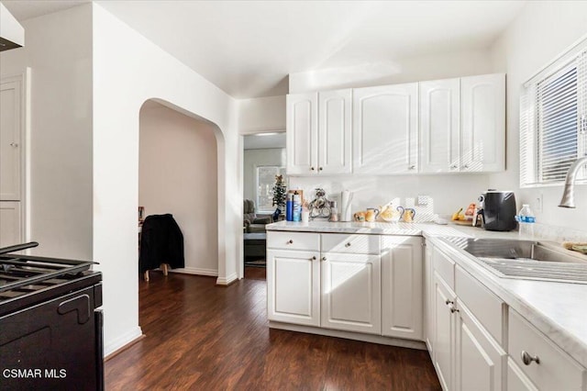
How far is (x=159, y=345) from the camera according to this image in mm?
2246

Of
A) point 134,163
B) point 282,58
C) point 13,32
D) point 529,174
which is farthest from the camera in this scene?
point 282,58

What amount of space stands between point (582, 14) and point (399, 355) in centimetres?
232

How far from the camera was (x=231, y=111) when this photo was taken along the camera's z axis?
3.94 meters

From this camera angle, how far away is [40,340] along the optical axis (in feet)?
2.54

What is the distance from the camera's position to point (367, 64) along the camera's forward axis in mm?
2943

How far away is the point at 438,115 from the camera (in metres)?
2.48

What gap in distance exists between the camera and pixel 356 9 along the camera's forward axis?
6.88ft

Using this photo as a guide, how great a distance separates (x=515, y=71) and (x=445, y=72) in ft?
2.14

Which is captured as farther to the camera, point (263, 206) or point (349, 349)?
point (263, 206)

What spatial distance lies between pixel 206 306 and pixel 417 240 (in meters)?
2.25

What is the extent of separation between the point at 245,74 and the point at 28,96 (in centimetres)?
191

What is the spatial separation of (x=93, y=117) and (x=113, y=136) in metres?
0.19

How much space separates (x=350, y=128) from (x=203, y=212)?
8.50ft

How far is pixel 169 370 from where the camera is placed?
1920 millimetres

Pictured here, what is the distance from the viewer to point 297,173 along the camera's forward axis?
113 inches

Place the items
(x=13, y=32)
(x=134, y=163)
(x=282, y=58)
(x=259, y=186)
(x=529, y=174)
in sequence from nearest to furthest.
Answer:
(x=13, y=32), (x=529, y=174), (x=134, y=163), (x=282, y=58), (x=259, y=186)

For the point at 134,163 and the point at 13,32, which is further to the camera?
the point at 134,163

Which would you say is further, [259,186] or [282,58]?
[259,186]

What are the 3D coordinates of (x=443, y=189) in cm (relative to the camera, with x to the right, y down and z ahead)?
(144, -6, 273)

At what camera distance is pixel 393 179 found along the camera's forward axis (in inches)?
112

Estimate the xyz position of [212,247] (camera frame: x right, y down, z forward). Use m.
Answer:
(-1.20, 0.77, 4.20)

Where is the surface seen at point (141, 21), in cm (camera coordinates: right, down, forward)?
(-119, -136, 223)
